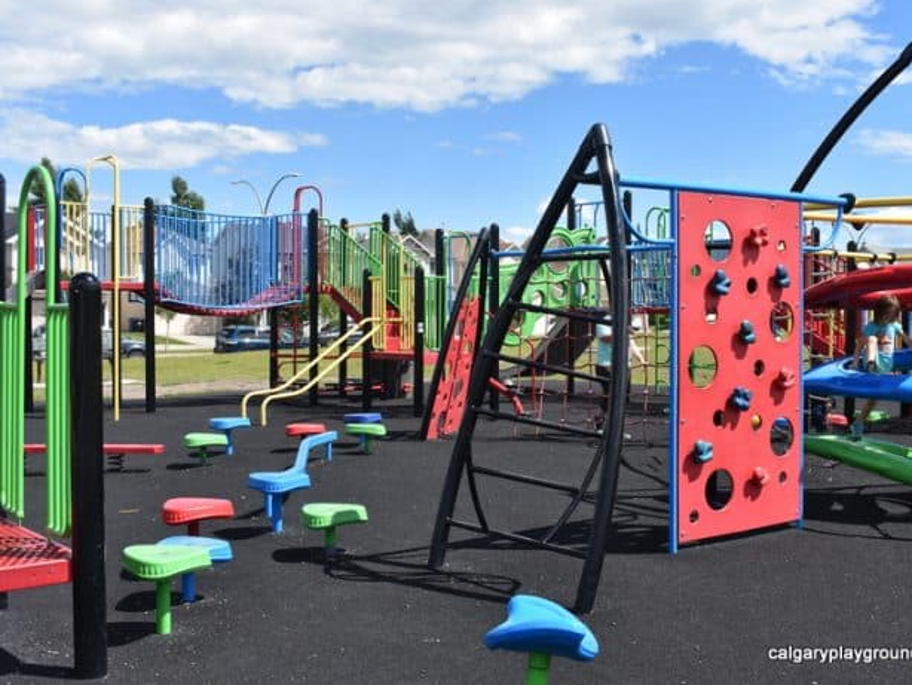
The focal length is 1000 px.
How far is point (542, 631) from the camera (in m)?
3.273
